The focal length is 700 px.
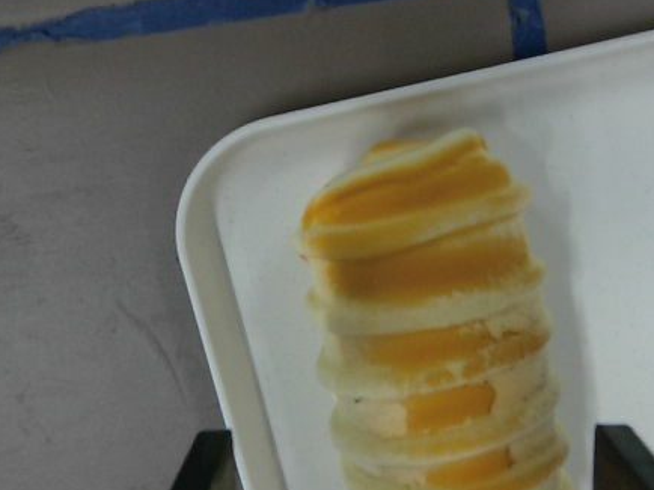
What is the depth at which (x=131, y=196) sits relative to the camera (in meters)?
0.215

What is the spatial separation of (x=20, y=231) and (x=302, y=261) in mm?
87

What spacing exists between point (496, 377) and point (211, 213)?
0.311ft

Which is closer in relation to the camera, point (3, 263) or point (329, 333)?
point (329, 333)

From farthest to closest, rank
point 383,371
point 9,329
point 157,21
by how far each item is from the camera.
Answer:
point 9,329, point 157,21, point 383,371

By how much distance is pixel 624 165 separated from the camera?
207mm

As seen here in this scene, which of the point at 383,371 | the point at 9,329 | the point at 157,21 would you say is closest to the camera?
the point at 383,371

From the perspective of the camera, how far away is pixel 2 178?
21.5 centimetres

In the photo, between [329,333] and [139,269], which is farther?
[139,269]

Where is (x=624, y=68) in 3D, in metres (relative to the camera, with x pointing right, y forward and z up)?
(0.087, 0.199, 0.052)

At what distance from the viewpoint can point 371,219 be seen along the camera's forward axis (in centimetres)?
17.8

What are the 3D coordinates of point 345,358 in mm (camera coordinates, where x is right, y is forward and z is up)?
(5, 187, -30)

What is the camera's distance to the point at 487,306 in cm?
17.8

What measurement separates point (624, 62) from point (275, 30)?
0.337 ft

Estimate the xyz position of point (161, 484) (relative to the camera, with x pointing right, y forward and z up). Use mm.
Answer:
(-54, 239, -79)

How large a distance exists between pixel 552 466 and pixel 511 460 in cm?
1.5

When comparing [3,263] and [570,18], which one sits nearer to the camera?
[570,18]

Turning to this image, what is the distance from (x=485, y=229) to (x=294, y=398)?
88 millimetres

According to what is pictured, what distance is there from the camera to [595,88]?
0.660 feet

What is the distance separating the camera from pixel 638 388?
0.223 metres

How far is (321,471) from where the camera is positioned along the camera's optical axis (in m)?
0.233

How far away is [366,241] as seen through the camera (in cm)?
17.7

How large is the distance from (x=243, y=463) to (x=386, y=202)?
100mm
